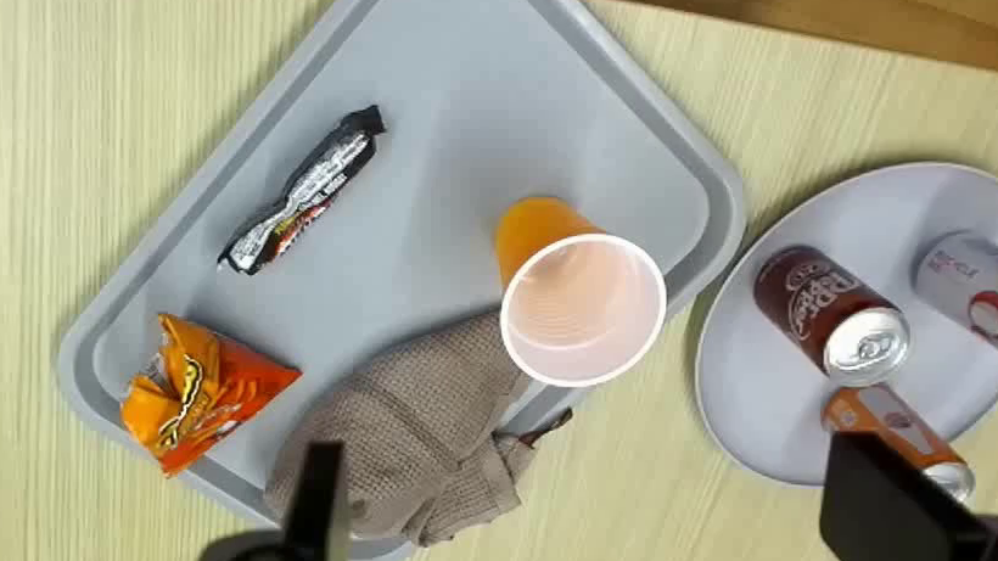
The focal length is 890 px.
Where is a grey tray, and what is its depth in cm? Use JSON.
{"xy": [457, 39], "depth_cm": 52.6}
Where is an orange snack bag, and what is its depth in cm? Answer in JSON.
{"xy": [208, 383], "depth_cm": 54.8}
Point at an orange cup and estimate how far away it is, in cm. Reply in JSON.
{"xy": [582, 317], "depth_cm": 55.6}
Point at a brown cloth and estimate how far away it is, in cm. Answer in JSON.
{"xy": [414, 410], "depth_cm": 60.7}
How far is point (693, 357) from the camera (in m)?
0.66
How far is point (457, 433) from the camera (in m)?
0.62
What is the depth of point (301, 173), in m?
0.53
